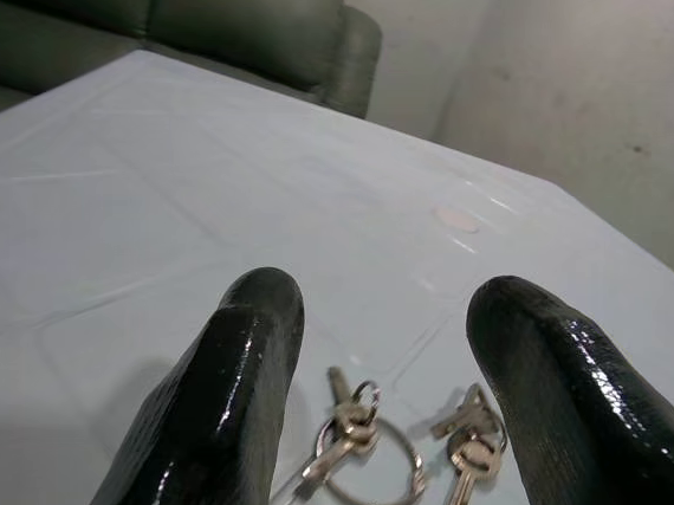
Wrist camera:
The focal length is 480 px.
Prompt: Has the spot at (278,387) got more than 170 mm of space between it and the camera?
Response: no

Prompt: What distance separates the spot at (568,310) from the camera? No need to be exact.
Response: around 79 mm

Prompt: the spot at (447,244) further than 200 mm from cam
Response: yes

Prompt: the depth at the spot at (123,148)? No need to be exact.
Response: around 371 mm

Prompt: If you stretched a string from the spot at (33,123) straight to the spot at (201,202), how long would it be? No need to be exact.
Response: around 141 mm

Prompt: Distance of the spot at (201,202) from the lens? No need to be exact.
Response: around 333 mm

